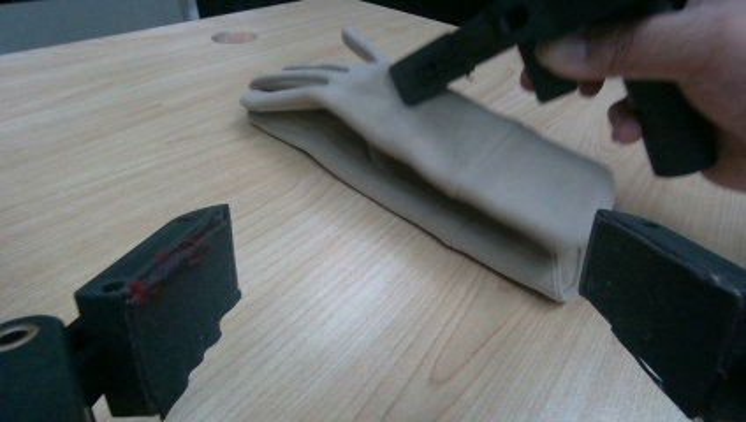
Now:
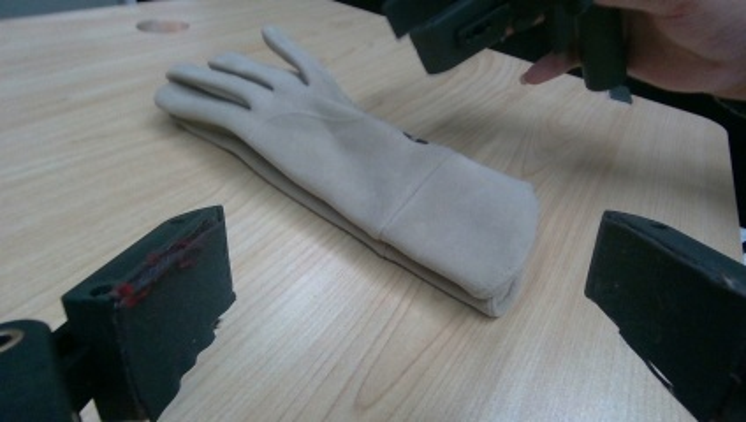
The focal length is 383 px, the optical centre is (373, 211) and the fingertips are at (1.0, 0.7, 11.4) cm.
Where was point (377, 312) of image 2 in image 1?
[447, 298]
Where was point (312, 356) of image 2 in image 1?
[389, 334]
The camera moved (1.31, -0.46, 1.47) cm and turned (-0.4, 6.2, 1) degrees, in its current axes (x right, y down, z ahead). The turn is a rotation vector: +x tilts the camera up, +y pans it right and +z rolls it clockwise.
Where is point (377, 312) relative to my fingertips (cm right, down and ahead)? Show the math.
Match in image 1: (447, 298)
Lens distortion: small
With the camera's turn undone = (447, 298) rotated by (0.4, -6.2, -1) degrees = (406, 293)
Parallax in x = 406 - 377 = 29 px
Pixels from centre = 406 - 373 = 33 px
Depth = (focal length * move right - pixels from centre * move ahead) / parallax = (383 * 1.31 - 33 * 1.47) / 29 = (501.73 - 48.51) / 29 = 453.22 / 29 = 15.6 cm
Right of the camera = (x - centre x) * depth / focal length = (377 - 373) * 15.6 / 383 = 0.2 cm
Down from the camera = (y - centre y) * depth / focal length = (312 - 211) * 15.6 / 383 = 4.1 cm
Offset = (right, down, depth) - fingertips = (0.2, 4.1, 15.6) - (1.0, 0.7, 11.4) = (-0.8, 3.4, 4.2) cm
Between the fingers? no
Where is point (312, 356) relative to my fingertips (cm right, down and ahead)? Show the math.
Match in image 1: (389, 334)
Lens distortion: small
With the camera's turn undone = (389, 334) rotated by (0.4, -6.2, -1) degrees = (350, 331)
Parallax in x = 350 - 312 = 38 px
Pixels from centre = 350 - 373 = -23 px
Depth = (focal length * move right - pixels from centre * move ahead) / parallax = (383 * 1.31 - (-23) * 1.47) / 38 = (501.73 - (-33.81)) / 38 = 535.54 / 38 = 14.1 cm
Right of the camera = (x - centre x) * depth / focal length = (312 - 373) * 14.1 / 383 = -2.2 cm
Down from the camera = (y - centre y) * depth / focal length = (356 - 211) * 14.1 / 383 = 5.3 cm
Offset = (right, down, depth) - fingertips = (-2.2, 5.3, 14.1) - (1.0, 0.7, 11.4) = (-3.2, 4.6, 2.7) cm
Between the fingers? no
